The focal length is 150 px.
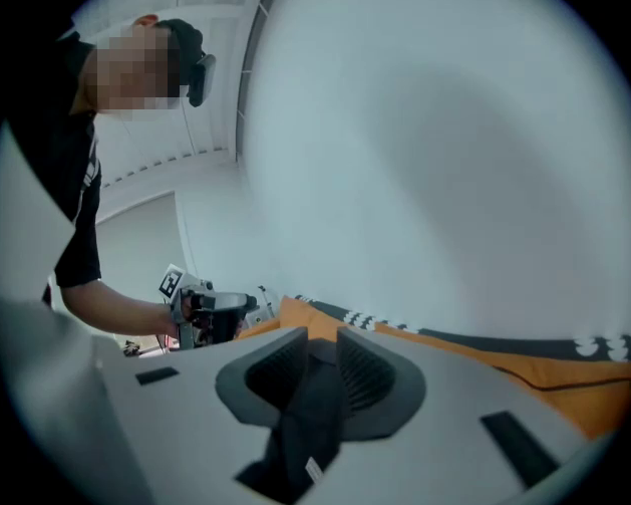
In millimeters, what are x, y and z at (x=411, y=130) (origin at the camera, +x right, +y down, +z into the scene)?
(181, -232, 209)

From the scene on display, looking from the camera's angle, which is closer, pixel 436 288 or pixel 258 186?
pixel 436 288

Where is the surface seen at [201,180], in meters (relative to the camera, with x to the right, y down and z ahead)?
(-1.660, -1.042, 1.779)

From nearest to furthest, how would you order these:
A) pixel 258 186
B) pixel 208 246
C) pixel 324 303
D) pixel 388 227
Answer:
pixel 388 227
pixel 324 303
pixel 258 186
pixel 208 246

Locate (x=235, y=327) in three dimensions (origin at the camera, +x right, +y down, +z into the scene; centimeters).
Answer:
(-14.9, 13.9, 24.6)

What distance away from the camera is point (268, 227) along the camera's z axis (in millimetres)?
1419

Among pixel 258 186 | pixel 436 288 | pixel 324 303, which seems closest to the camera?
pixel 436 288

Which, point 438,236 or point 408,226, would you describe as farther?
point 408,226

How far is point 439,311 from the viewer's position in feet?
0.854

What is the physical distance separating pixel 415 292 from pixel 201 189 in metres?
2.560

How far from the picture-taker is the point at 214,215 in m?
1.804

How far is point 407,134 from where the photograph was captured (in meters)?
0.219

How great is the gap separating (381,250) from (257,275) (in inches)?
71.09

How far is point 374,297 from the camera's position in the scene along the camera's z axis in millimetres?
443

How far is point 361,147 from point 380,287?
38.2 cm

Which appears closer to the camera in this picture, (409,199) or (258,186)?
(409,199)

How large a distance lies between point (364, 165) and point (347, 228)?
19.4cm

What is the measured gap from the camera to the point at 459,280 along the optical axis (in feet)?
0.703

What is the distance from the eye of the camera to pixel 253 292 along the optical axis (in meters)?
1.830

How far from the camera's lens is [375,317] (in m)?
0.456

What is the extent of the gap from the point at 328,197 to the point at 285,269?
3.020 ft

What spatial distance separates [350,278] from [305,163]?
19.11 inches

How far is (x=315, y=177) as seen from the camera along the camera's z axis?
534mm
